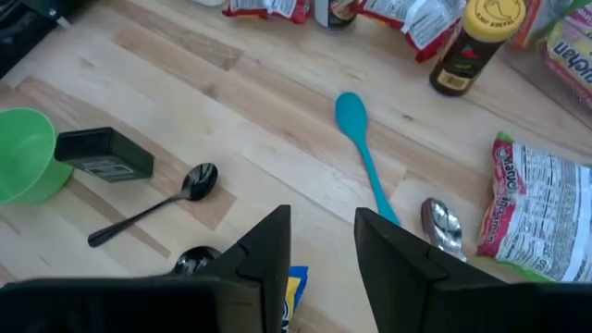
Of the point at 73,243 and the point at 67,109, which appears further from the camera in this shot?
the point at 67,109

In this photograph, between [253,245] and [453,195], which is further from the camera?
[453,195]

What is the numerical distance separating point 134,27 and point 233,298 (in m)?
0.524

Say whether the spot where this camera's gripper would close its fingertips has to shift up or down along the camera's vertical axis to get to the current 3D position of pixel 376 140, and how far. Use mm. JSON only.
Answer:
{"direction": "up", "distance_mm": 52}

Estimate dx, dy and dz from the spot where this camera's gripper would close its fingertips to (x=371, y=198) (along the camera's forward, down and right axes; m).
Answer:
(0.225, 0.014, 0.072)

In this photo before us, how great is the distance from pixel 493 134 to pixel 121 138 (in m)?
0.411

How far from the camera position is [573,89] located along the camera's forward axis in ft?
1.076

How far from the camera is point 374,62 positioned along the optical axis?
1.282 feet

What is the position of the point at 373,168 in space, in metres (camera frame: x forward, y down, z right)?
(0.338, 0.000, 0.086)

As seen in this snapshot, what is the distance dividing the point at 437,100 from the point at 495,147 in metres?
0.086

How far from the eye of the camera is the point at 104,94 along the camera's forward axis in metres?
0.412

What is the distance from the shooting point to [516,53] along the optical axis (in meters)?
0.371

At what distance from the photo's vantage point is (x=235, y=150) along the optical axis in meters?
0.368

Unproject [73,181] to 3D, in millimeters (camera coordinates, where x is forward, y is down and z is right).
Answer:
(373, 16, -279)

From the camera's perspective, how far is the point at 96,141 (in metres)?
0.294

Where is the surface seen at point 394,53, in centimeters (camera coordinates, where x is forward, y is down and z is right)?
(39.3, -15.1, 12.8)

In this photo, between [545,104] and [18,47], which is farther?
[18,47]

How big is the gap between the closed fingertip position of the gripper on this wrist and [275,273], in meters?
0.042

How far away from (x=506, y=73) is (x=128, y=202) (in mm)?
488

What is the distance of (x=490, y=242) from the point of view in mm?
278

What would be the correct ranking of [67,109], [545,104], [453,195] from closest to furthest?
[453,195] → [545,104] → [67,109]

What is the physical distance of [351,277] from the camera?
0.310m

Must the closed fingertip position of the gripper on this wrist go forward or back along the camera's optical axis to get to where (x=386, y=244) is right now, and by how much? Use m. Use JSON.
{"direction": "back", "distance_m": 0.034}

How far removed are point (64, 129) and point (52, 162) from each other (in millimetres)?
86

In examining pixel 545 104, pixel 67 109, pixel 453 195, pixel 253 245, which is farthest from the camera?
pixel 67 109

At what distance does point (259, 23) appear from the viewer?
1.406 ft

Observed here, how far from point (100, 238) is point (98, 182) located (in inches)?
2.76
